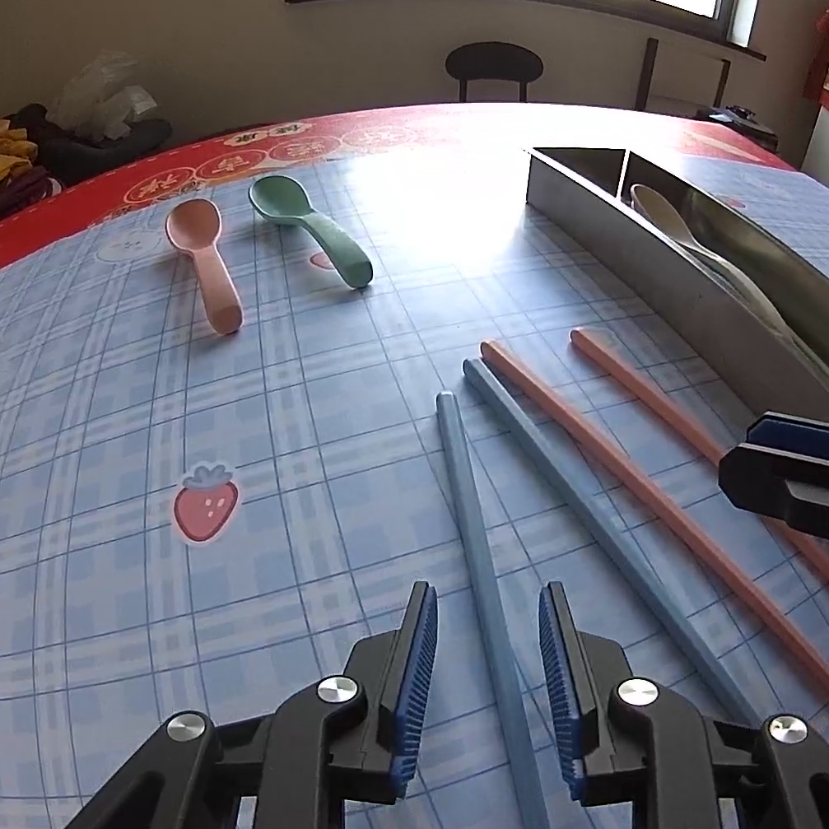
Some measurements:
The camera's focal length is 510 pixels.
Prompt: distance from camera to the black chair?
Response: 96.6 cm

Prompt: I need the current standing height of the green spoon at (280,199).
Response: 2.0 cm

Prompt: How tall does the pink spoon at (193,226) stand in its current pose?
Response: 1.9 cm

